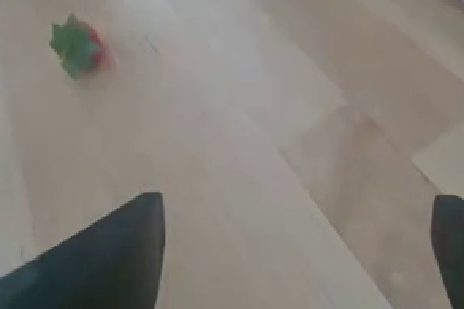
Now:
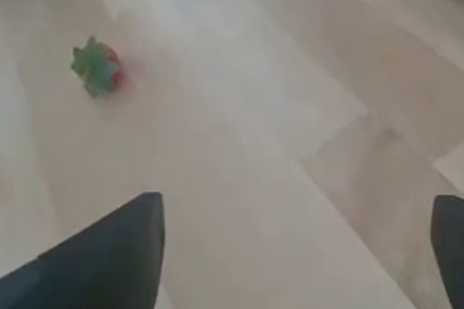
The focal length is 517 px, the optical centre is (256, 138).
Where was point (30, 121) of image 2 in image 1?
[5, 98]
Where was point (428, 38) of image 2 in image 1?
[411, 33]
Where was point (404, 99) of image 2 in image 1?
[385, 92]
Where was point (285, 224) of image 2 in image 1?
[261, 212]
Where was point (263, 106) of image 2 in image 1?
[244, 94]
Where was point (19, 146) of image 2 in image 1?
out of view
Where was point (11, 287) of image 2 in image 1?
on the gripper
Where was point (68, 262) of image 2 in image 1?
on the gripper
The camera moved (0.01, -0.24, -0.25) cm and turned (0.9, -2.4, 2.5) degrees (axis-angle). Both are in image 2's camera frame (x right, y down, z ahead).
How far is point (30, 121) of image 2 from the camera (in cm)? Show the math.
In image 1: (5, 98)
Lens distortion: small
Without the rotation = (5, 98) rotated by (-0.9, 2.4, -2.5) degrees = (30, 117)
Parallax in y = 117 - 121 = -4 px, too small to triangulate
Estimated depth ≈ 39.8 cm
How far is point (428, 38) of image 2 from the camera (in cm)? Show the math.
In image 1: (411, 33)
Lens distortion: small
Without the rotation = (411, 33) rotated by (-0.9, 2.4, -2.5) degrees = (430, 33)
Parallax in y = 33 - 38 = -5 px, too small to triangulate
Estimated depth ≈ 28.8 cm
